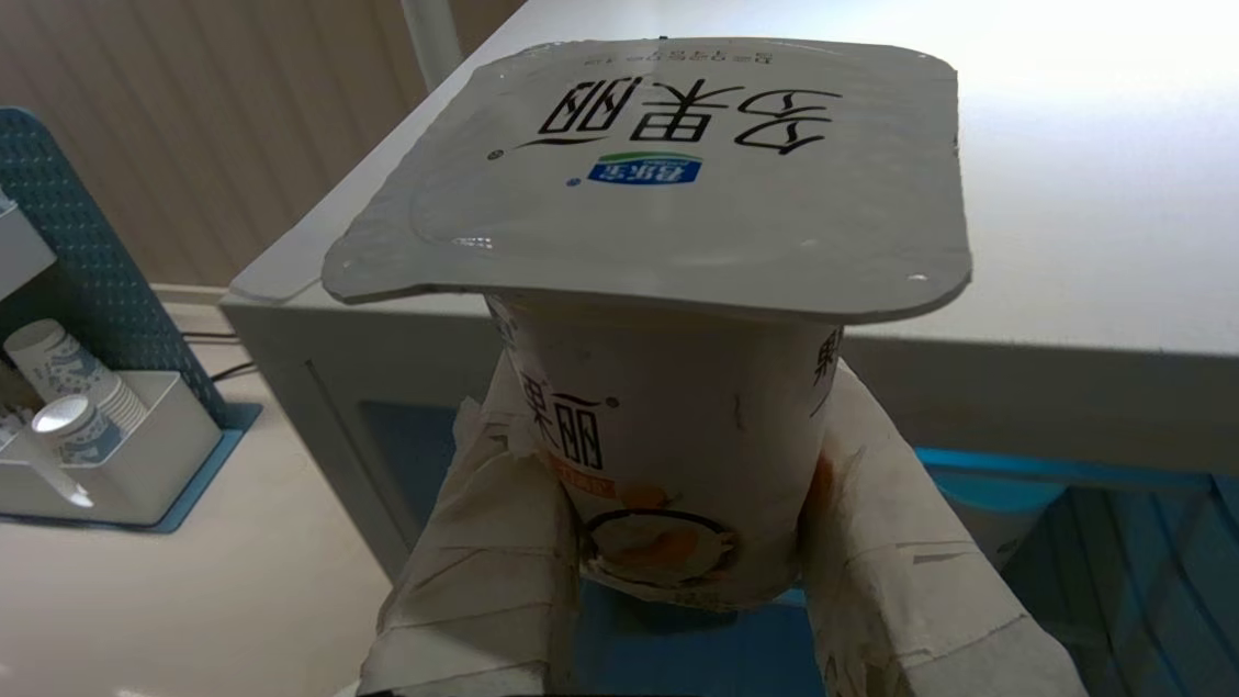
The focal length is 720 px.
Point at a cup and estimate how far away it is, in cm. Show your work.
Location: (70, 424)
Opposite edges: (50, 404), (105, 459)
Size in the image = √((105 − 50)² + (459 − 404)²) = 78 px
Real size ≈ 7.4 cm
Distance from the camera = focal length × real size / size in the image = 720 × 7.4 / 78 = 68.3 cm
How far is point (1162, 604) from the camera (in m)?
0.31
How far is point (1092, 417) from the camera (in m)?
0.17
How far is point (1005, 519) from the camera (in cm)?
33.7
